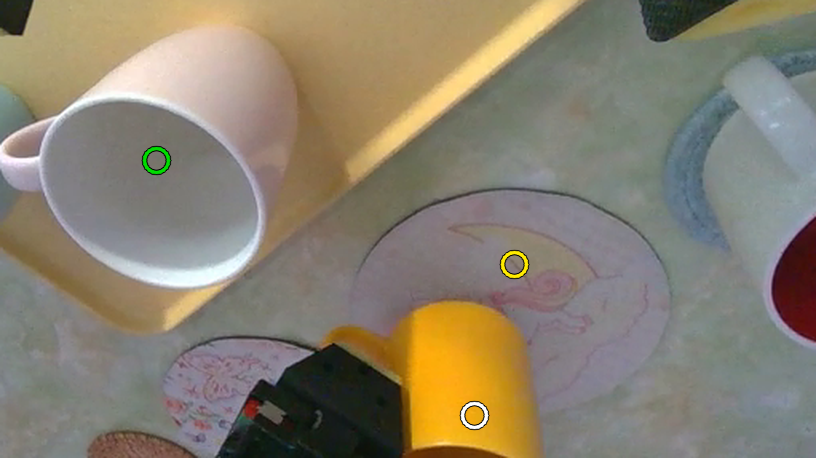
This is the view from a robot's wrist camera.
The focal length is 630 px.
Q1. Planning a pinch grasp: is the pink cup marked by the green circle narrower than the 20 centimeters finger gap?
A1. Yes

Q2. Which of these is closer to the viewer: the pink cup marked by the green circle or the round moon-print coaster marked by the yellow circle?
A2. The pink cup

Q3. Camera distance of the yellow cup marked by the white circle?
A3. 26.8 centimeters

